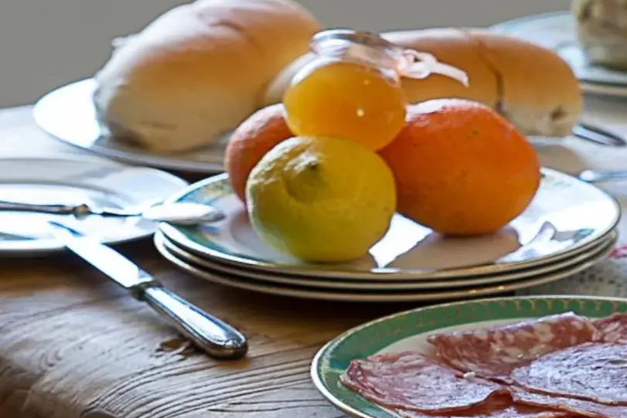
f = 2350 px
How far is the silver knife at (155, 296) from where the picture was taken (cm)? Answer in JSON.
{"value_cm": 99.1}
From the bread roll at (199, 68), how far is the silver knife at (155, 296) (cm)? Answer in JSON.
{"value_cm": 26.2}
